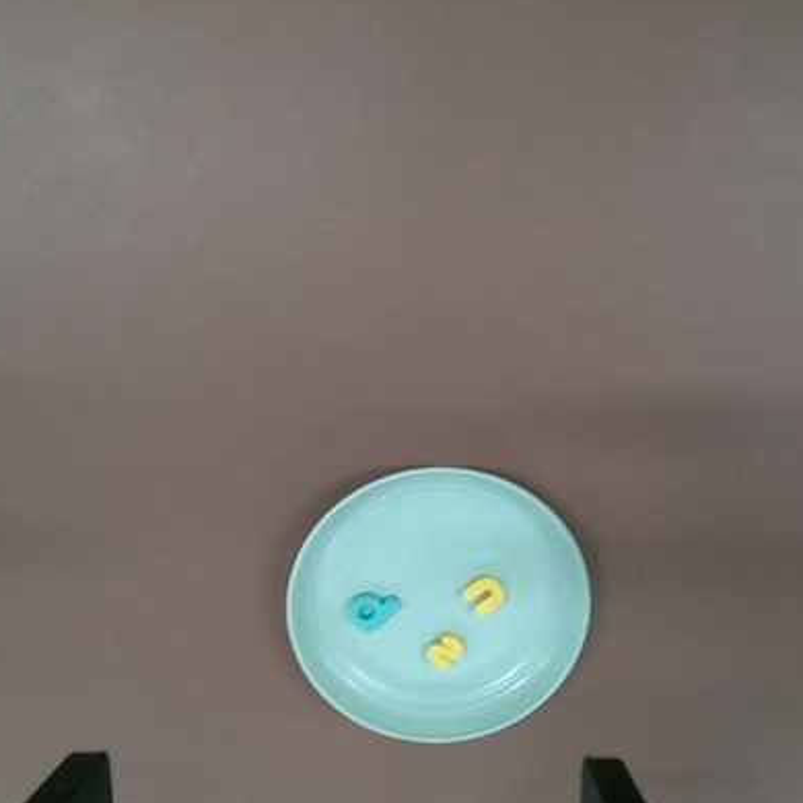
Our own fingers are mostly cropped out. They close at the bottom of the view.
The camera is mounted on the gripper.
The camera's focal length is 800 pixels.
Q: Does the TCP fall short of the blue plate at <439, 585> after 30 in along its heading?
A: no
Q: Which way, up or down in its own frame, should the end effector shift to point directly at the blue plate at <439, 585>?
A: down
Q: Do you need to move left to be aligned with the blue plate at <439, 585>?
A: no
